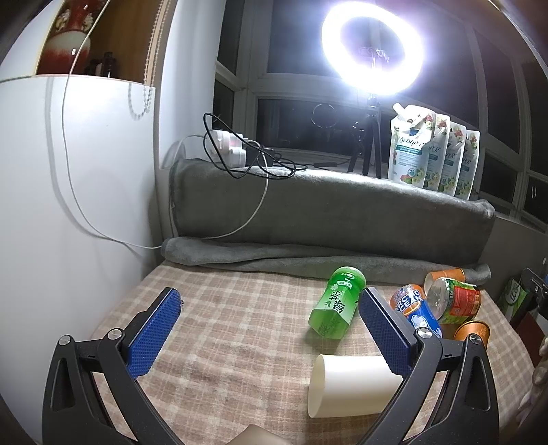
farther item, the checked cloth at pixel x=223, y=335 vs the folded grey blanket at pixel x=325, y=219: the folded grey blanket
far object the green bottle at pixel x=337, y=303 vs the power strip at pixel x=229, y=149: the power strip
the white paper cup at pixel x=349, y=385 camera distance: 14.1 cm
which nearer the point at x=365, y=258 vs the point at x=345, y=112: the point at x=365, y=258
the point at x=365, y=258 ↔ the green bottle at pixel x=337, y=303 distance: 17.3 cm
